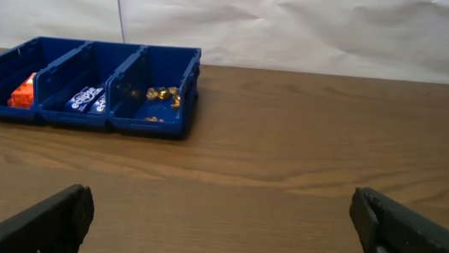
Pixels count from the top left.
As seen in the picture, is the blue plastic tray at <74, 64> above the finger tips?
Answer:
Yes.
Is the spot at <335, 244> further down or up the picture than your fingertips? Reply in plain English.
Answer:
The spot at <335, 244> is further down in the picture.
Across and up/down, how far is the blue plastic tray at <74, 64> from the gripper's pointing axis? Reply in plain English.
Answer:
Move 24.1 centimetres left and 7.9 centimetres down.
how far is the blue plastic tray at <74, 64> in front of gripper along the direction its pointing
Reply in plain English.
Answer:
Still 33.2 centimetres.
